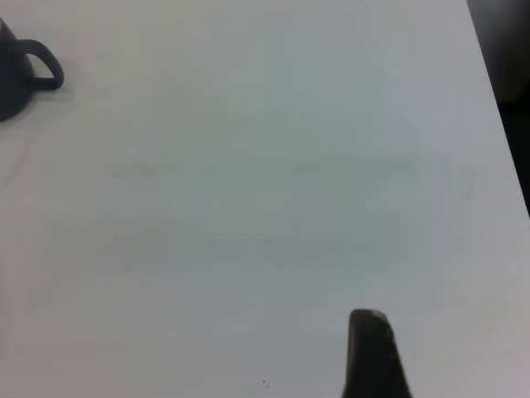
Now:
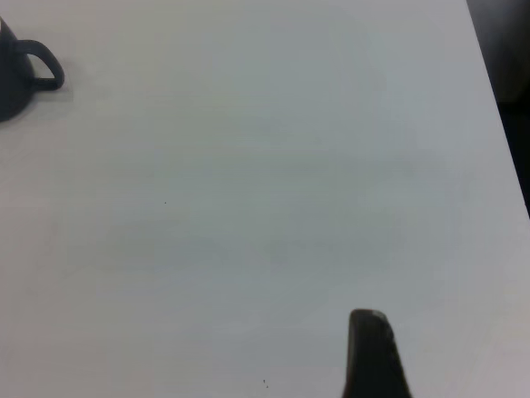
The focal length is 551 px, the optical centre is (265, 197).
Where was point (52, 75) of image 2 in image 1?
[51, 75]
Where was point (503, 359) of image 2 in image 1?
[503, 359]
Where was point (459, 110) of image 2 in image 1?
[459, 110]
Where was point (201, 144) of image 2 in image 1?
[200, 144]
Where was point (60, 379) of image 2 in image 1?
[60, 379]
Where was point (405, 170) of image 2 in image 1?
[405, 170]
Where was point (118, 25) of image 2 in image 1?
[117, 25]
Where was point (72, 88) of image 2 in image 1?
[72, 88]
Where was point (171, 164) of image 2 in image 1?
[170, 163]
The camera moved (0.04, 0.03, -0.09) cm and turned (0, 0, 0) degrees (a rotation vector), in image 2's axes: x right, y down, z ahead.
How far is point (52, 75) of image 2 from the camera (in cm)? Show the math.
In image 1: (51, 75)
Lens distortion: small
Without the rotation = (51, 75) rotated by (0, 0, 0) degrees = (51, 75)
Shift in x = 51 - 52 = -1 px, too small to triangulate
Estimated depth ~ 59.1 cm
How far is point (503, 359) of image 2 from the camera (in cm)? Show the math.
In image 1: (503, 359)
Lens distortion: small
Without the rotation = (503, 359) rotated by (0, 0, 0) degrees = (503, 359)
Shift in x = 503 - 503 = 0 px, too small to triangulate
Estimated depth ~ 45.9 cm
